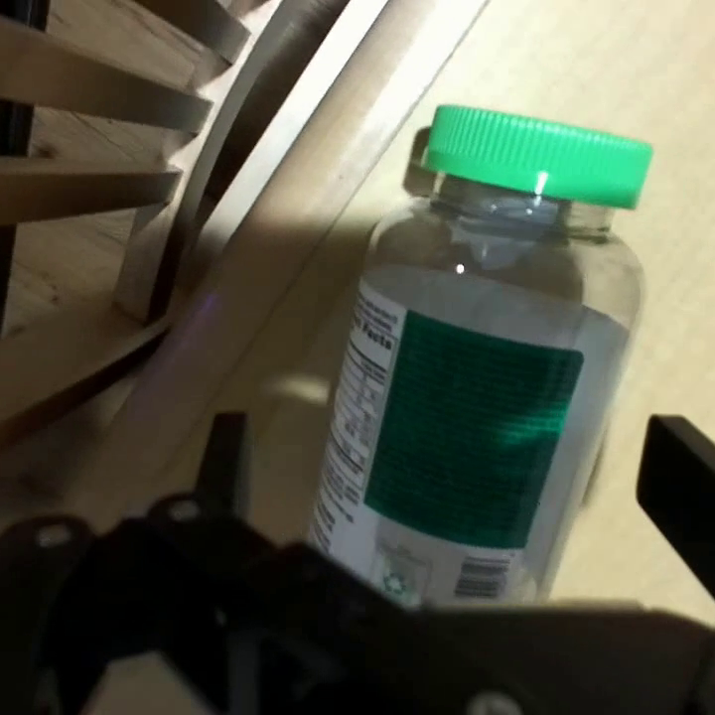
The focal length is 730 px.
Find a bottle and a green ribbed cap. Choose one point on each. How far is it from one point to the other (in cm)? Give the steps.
Bottle: at (498, 304), depth ≈ 18.2 cm
Green ribbed cap: at (528, 155), depth ≈ 17.5 cm
Gap across the image ≈ 3.6 cm
Depth gap = 18.2 - 17.5 = 0.7 cm
Straight-line distance = sqrt(gap across the image^2 + depth gap^2) = sqrt(3.6^2 + 0.7^2) = 3.7 cm
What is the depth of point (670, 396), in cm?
27.7
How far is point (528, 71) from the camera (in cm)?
24.4
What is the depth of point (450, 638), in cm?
8.1
